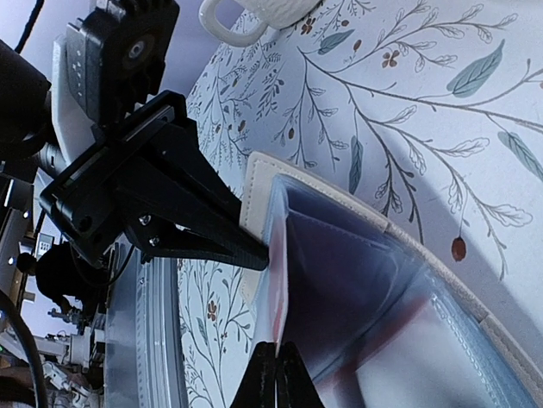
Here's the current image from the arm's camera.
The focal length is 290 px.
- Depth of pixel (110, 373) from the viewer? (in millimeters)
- The camera is 509 millimeters from pixel (110, 373).
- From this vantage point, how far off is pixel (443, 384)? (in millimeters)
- The depth is 72 millimeters.
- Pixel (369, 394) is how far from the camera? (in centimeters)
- Somewhere near 9.1 centimeters.
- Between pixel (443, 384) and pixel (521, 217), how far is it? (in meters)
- Best guess: 0.059 meters.
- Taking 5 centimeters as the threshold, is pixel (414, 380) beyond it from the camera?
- Yes.
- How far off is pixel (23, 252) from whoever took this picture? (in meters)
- It's 2.499 meters away.
